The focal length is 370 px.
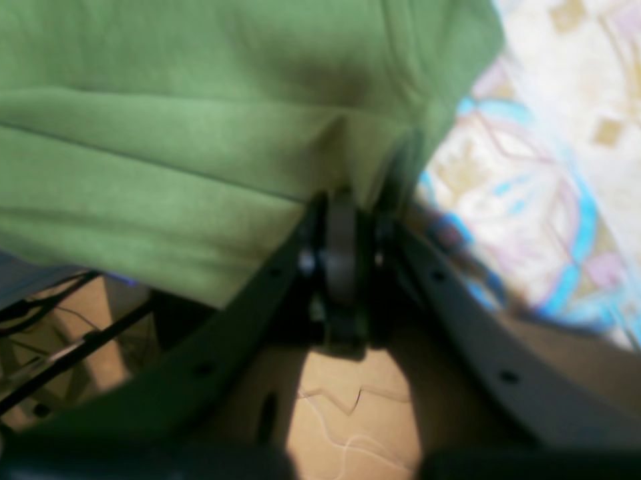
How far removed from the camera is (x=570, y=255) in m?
0.11

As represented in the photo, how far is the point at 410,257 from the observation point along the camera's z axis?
0.291 feet

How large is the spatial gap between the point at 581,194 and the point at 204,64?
0.414ft

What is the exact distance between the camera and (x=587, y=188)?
10.5 centimetres

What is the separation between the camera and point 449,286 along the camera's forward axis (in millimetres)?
78

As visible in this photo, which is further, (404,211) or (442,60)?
(404,211)

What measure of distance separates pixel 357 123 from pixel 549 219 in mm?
68

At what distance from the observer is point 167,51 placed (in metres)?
0.12

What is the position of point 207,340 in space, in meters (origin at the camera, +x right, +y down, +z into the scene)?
(-0.020, 0.018, 0.067)

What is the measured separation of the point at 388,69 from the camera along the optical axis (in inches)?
4.02

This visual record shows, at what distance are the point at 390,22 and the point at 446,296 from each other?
2.96 inches

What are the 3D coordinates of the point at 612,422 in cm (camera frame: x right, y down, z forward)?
(3.9, 2.4, 4.5)

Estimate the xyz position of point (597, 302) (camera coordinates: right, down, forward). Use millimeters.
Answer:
(94, 21, 115)

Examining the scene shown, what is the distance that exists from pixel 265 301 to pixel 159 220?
88 millimetres

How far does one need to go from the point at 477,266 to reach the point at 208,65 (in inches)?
4.40

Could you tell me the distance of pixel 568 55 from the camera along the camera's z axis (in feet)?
0.31

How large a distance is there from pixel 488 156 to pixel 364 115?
0.134 ft

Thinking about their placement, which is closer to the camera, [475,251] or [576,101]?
[576,101]

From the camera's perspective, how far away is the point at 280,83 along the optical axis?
116 mm

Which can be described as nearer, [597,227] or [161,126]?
[597,227]

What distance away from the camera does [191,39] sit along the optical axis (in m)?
0.12
